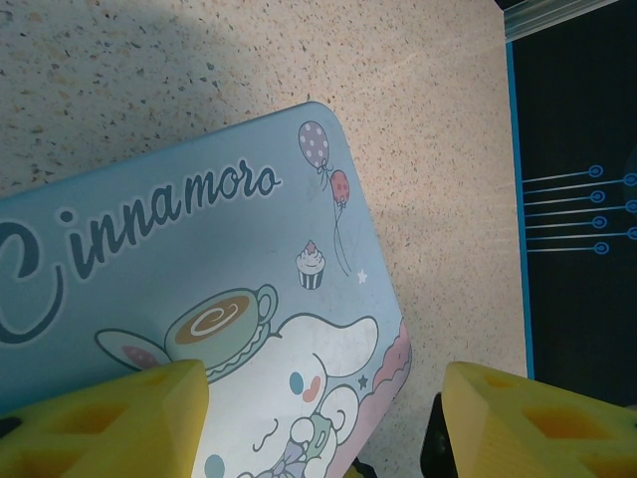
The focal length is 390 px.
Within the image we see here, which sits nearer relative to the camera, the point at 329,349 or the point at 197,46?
the point at 329,349

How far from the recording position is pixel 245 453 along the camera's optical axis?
110mm

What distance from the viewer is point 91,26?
157mm

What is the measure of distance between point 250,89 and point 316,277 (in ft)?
0.431

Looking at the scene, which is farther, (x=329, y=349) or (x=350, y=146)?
(x=350, y=146)

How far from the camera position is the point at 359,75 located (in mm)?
294

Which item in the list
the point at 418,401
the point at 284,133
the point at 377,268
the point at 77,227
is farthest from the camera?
the point at 418,401

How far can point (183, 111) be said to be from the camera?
0.609ft

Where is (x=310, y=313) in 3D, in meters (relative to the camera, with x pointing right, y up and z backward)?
(-0.003, -0.025, -0.132)

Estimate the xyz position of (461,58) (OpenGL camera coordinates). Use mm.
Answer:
(164, 207, -442)

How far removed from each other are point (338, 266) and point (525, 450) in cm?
9.2

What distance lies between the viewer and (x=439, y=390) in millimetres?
353

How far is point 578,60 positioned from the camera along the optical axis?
1.850 ft

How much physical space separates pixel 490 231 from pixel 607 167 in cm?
22.6

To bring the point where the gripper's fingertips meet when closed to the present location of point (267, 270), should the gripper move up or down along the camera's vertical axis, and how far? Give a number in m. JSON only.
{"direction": "up", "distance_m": 0.024}

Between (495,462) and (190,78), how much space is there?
0.636 ft

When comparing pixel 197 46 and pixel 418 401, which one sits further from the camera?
pixel 418 401

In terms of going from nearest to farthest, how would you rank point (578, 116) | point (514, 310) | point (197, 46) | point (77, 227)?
point (77, 227) < point (197, 46) < point (514, 310) < point (578, 116)

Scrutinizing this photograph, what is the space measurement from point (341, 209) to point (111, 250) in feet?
0.275

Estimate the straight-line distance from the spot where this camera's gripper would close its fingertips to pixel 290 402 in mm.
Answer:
37

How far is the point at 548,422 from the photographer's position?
2.76 inches

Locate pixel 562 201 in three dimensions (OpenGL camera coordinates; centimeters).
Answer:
(36.7, 5.5, -57.6)

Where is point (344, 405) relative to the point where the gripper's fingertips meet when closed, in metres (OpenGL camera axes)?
(0.009, -0.028, -0.051)

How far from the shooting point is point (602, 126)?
544 mm

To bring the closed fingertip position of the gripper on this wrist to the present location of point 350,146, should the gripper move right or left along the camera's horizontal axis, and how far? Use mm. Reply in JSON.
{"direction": "right", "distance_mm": 22}

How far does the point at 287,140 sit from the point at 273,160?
0.034 ft

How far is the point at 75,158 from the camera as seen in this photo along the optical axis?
150mm
